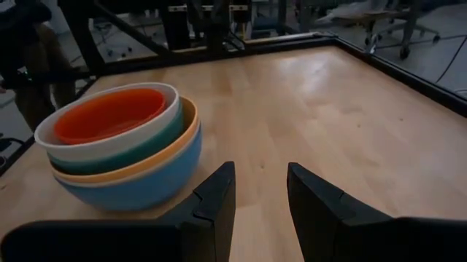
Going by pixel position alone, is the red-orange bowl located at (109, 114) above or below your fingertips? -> The red-orange bowl located at (109, 114) appears above the fingertips in the 2D image.
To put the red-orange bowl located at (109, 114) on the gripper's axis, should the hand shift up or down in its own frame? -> In gripper coordinates, the vertical direction toward the red-orange bowl located at (109, 114) is down.
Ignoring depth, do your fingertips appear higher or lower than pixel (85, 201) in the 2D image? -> In the 2D image, the fingertips appear higher than pixel (85, 201).
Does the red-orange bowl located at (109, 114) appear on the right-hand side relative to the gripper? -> No.
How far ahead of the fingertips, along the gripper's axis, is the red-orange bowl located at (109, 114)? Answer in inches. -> The red-orange bowl located at (109, 114) is 7.9 inches ahead.
